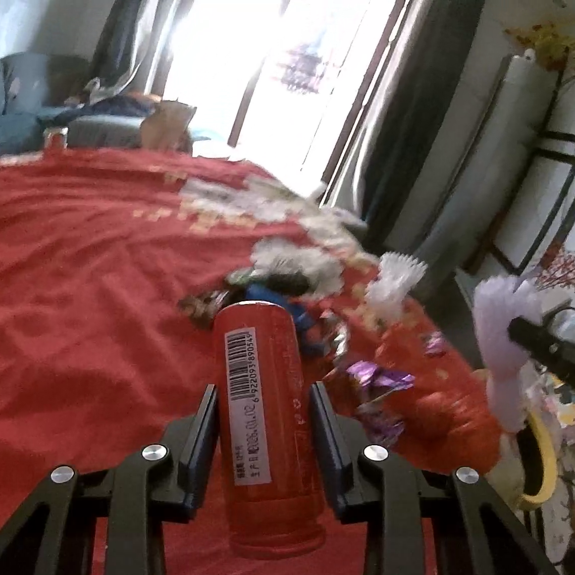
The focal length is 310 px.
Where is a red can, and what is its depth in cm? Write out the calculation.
Location: (269, 429)
Edge pixels: (220, 434), (309, 425)
Size in the image = sqrt((309 - 220)^2 + (434 - 425)^2) = 89 px
True size ≈ 2.9 cm
Depth = focal length * true size / size in the image = 310 * 2.9 / 89 = 10.1 cm
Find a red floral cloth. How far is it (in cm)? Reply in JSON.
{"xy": [35, 303], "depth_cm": 19.0}
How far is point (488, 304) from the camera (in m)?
0.175
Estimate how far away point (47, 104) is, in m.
1.582
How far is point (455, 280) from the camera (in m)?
1.155
